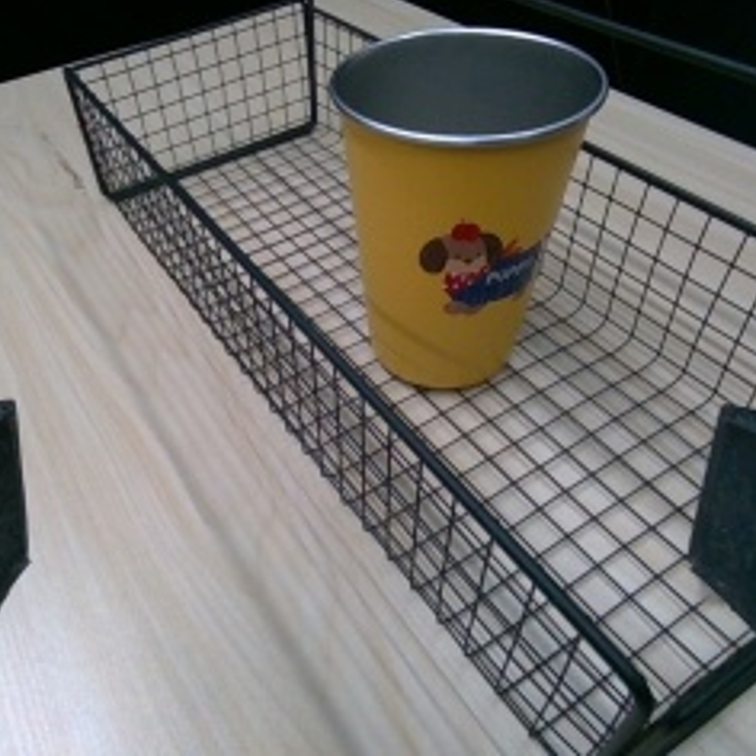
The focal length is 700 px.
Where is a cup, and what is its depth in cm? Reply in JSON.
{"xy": [469, 104], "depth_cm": 26.4}
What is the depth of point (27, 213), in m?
0.410
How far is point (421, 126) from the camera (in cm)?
27.1
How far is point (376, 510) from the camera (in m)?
0.246
